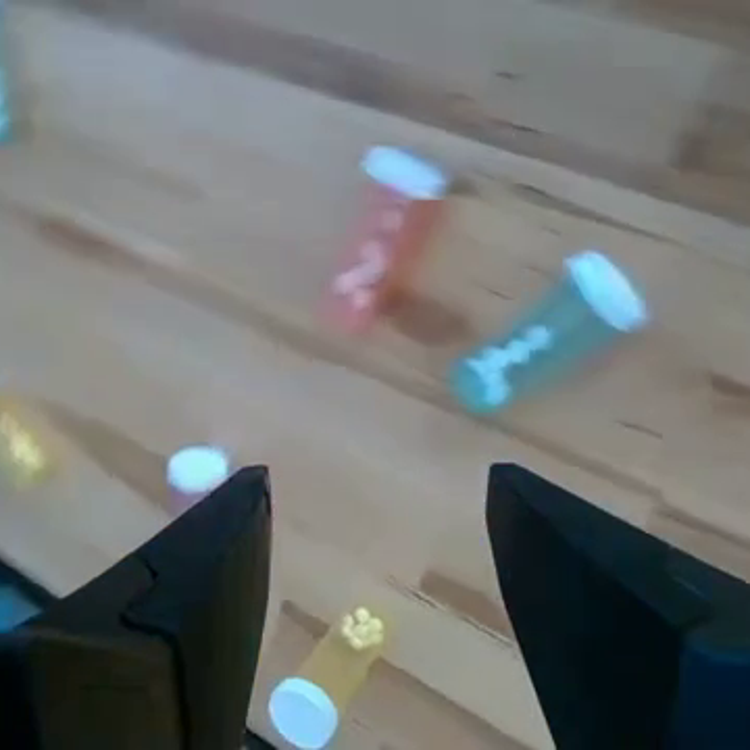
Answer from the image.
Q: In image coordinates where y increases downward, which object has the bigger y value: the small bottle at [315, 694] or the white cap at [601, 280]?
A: the small bottle
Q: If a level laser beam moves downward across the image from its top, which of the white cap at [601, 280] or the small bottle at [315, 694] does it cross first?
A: the white cap
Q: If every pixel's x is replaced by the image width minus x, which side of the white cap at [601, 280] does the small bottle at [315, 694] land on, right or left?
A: right
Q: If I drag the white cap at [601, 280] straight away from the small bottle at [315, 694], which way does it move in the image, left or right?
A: right
